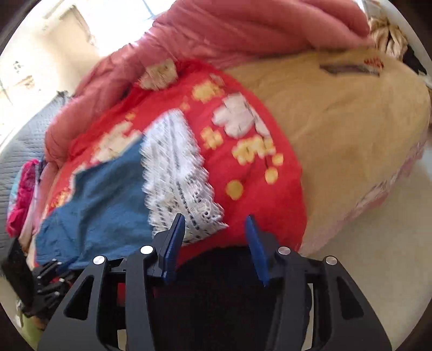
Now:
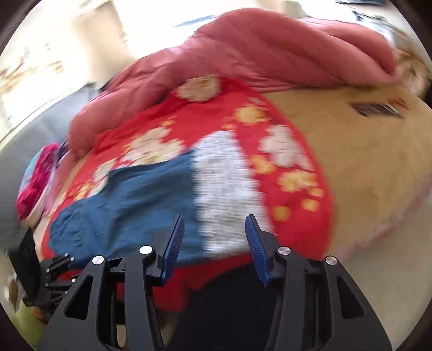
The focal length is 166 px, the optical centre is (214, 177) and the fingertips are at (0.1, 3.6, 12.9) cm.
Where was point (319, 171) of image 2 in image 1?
[279, 135]
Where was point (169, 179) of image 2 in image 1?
[121, 171]
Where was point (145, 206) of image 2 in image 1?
[103, 204]
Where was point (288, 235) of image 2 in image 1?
[243, 215]
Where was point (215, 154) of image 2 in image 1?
[162, 137]
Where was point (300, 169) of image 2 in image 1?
[256, 137]
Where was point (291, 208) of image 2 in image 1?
[245, 182]
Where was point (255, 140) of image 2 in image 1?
[207, 114]
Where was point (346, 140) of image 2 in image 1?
[312, 100]
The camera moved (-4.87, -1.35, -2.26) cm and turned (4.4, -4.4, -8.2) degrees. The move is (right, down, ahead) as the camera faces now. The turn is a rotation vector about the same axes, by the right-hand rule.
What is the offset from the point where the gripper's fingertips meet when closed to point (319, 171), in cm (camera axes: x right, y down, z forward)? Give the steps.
In image 1: (279, 135)
Lens distortion: too large to triangulate
Depth by eye ≈ 19.0 cm
Right of the camera ≈ 14.1 cm
Down from the camera ≈ -0.8 cm
From the fingertips = (right, down, depth) - fingertips = (14.1, -0.8, 19.0) - (0.1, 3.6, 12.9) = (14.0, -4.4, 6.1) cm
Between the fingers? no
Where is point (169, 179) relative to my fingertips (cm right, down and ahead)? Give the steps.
In image 1: (121, 171)
Lens distortion: too large to triangulate
Depth by eye ≈ 24.9 cm
Right of the camera ≈ -6.9 cm
Down from the camera ≈ 0.3 cm
From the fingertips = (right, down, depth) - fingertips = (-6.9, 0.3, 24.9) - (0.1, 3.6, 12.9) = (-7.0, -3.3, 12.0) cm
Between the fingers? no
